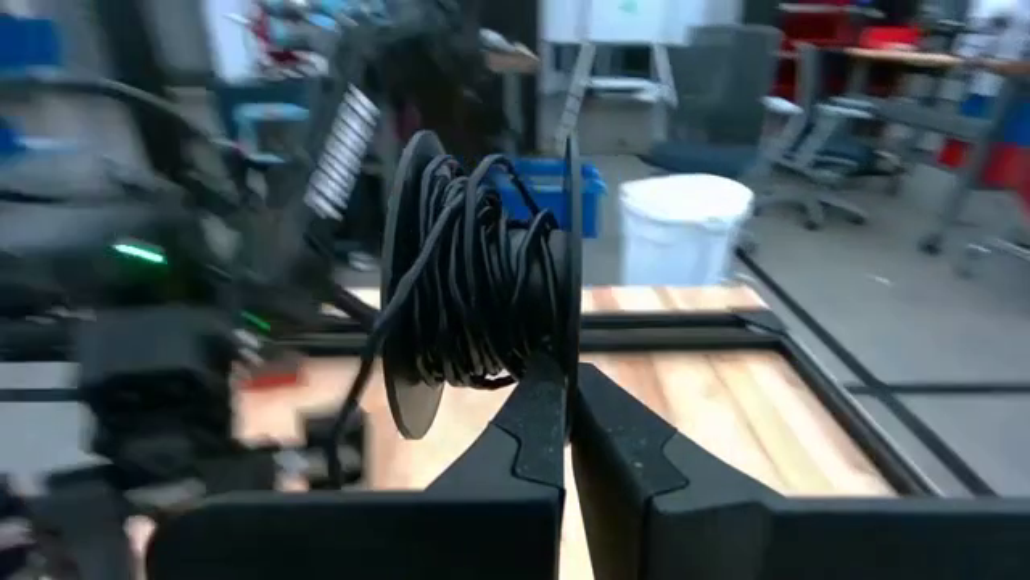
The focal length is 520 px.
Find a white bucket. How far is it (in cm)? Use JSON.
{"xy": [684, 210], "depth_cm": 167.1}
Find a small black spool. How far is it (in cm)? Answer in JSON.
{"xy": [412, 397], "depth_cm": 13.5}
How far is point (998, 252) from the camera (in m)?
2.647
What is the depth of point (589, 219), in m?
2.045
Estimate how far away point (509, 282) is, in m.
0.127
